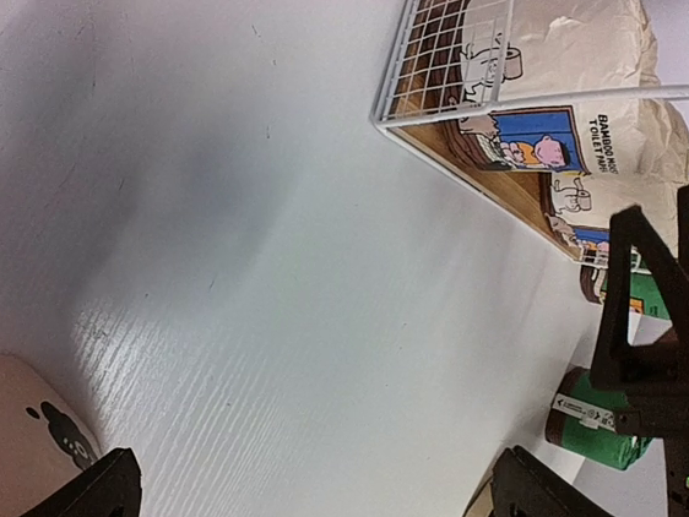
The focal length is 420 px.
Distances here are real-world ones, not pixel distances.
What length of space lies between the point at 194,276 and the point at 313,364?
87 millimetres

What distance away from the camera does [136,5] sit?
149 millimetres

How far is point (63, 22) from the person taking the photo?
0.431 feet

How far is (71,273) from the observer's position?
15.2cm

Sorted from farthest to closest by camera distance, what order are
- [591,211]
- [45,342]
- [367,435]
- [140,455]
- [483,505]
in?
[483,505] > [591,211] > [367,435] > [140,455] > [45,342]

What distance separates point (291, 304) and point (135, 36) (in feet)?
0.51

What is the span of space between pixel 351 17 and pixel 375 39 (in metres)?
0.02

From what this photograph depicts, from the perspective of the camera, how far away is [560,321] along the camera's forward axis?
41.8 cm

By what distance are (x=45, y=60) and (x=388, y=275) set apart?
8.53 inches

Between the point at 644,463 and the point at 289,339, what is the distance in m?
0.73

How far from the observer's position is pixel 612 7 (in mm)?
143

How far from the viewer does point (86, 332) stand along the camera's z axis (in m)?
0.16

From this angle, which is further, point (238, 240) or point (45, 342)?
point (238, 240)

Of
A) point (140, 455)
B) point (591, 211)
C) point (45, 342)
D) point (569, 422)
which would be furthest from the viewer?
point (569, 422)

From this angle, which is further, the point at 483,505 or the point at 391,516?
the point at 483,505

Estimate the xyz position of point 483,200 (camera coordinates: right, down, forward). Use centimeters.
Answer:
(10.5, -4.4, 30.1)

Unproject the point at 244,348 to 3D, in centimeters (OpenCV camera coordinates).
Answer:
(-5.1, 4.6, 20.5)

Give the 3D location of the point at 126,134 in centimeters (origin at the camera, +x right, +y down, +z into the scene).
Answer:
(-9.3, -5.4, 15.8)

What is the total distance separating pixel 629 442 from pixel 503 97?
1.355ft

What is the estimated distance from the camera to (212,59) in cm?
17.5

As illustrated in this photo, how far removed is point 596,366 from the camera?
0.530 ft

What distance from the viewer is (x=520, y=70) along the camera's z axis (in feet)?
0.60
